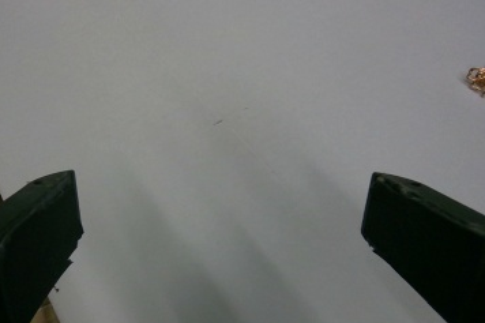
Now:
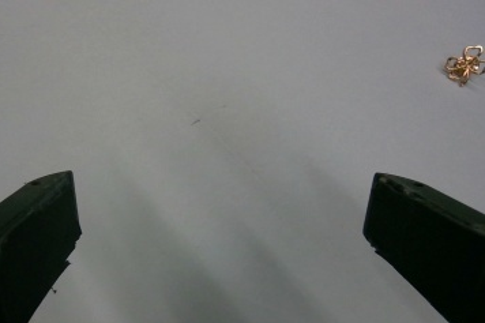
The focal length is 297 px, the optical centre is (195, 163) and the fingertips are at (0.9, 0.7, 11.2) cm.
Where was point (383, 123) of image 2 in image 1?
[402, 129]
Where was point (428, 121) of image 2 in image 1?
[448, 130]
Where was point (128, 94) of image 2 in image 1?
[153, 93]
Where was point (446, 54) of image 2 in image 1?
[468, 65]
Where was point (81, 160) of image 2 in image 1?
[106, 155]
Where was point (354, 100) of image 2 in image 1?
[374, 106]
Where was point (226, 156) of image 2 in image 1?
[247, 156]
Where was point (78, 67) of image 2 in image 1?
[106, 66]
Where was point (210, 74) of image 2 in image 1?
[233, 76]
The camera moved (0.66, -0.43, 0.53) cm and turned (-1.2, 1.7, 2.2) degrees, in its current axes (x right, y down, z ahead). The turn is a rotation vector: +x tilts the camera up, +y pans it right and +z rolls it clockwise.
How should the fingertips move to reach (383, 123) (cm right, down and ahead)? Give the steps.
Match in image 1: (402, 129)
Lens distortion: small
Corrected for the turn = (402, 129) rotated by (1.2, -1.7, -2.2) degrees = (388, 116)
Parallax in y = 116 - 123 = -7 px, too small to triangulate
Estimated depth ~ 15.9 cm
Right of the camera = (x - centre x) * depth / focal length = (383 - 195) * 15.9 / 297 = 10.1 cm
Down from the camera = (y - centre y) * depth / focal length = (123 - 163) * 15.9 / 297 = -2.1 cm
From the fingertips = (right, down, depth) - fingertips = (10.1, -2.1, 15.9) - (0.9, 0.7, 11.2) = (9.2, -2.8, 4.7) cm
Between the fingers? no
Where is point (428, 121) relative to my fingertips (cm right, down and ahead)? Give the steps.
Match in image 1: (448, 130)
Lens distortion: small
Corrected for the turn = (448, 130) rotated by (1.2, -1.7, -2.2) degrees = (432, 115)
Parallax in y = 115 - 121 = -6 px, too small to triangulate
Estimated depth ~ 15.9 cm
Right of the camera = (x - centre x) * depth / focal length = (428 - 195) * 15.9 / 297 = 12.5 cm
Down from the camera = (y - centre y) * depth / focal length = (121 - 163) * 15.9 / 297 = -2.2 cm
From the fingertips = (right, down, depth) - fingertips = (12.5, -2.2, 15.9) - (0.9, 0.7, 11.2) = (11.6, -2.9, 4.7) cm
Between the fingers? no
